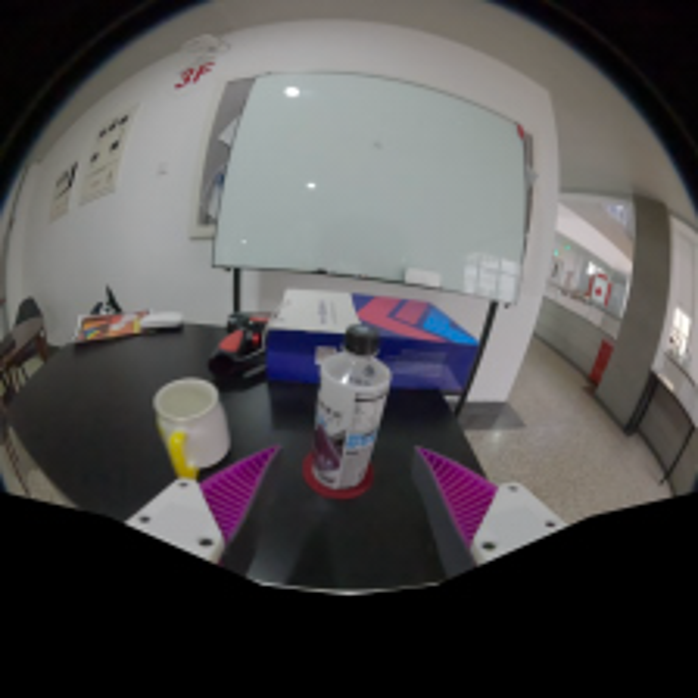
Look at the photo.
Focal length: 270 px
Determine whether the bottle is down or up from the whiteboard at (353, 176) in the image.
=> Down
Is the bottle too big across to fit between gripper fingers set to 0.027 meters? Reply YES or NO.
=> YES
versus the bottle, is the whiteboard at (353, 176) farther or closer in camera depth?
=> Farther
